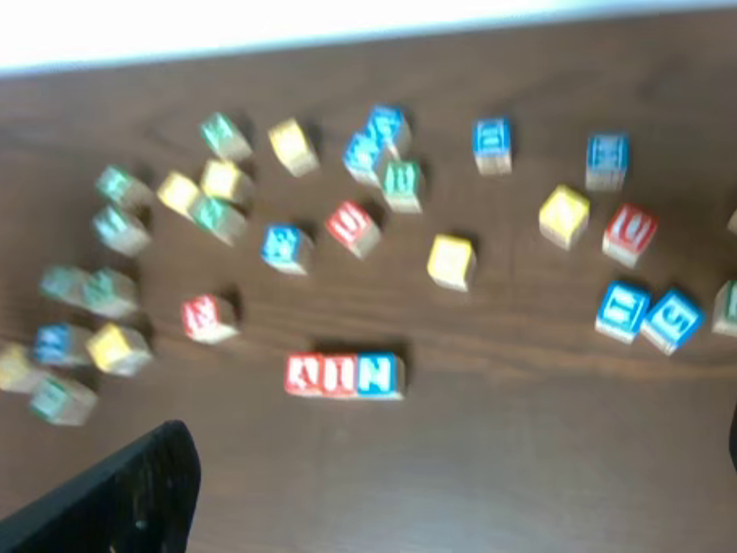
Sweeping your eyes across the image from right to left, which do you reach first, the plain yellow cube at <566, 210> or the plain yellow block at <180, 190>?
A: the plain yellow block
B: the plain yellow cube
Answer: B: the plain yellow cube
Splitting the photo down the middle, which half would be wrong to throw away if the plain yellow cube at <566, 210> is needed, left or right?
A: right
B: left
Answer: A: right
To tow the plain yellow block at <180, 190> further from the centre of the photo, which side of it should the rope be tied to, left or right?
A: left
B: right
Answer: A: left
